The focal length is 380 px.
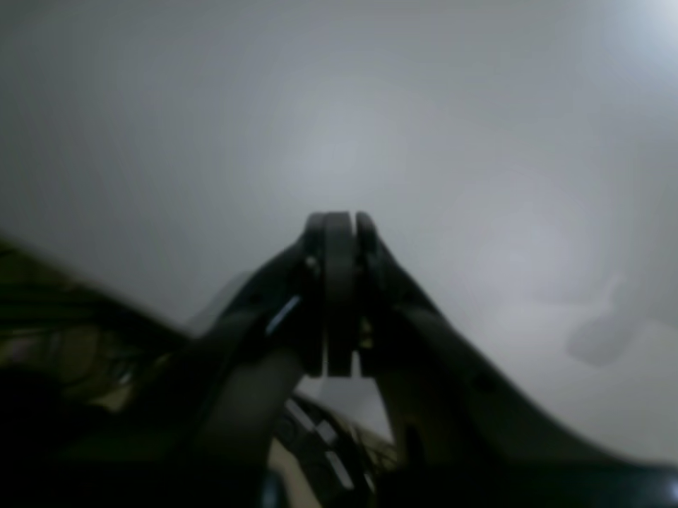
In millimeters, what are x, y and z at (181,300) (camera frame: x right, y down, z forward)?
(-76, 22, 184)

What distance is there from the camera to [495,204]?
0.18 metres

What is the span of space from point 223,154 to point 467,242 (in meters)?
0.13

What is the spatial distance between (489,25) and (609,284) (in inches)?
5.49

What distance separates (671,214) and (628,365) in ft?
0.23

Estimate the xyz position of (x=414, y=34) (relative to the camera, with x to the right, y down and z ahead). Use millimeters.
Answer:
(39, -112, 197)

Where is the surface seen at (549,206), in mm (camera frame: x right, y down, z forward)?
(97, -22, 178)

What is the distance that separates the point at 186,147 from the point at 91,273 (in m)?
0.08

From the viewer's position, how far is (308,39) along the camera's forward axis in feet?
0.66

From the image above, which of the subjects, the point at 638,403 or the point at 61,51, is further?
the point at 61,51

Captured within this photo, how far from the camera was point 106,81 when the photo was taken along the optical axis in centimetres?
20.7

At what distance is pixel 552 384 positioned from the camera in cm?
16.4

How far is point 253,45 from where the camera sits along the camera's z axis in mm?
203

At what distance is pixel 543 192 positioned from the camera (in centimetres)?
17.9

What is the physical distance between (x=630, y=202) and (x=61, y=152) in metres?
0.28

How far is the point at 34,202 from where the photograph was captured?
19.9cm

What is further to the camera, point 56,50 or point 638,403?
point 56,50

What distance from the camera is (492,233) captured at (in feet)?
0.58

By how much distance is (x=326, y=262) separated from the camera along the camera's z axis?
0.10 meters

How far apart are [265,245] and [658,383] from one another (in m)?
0.18
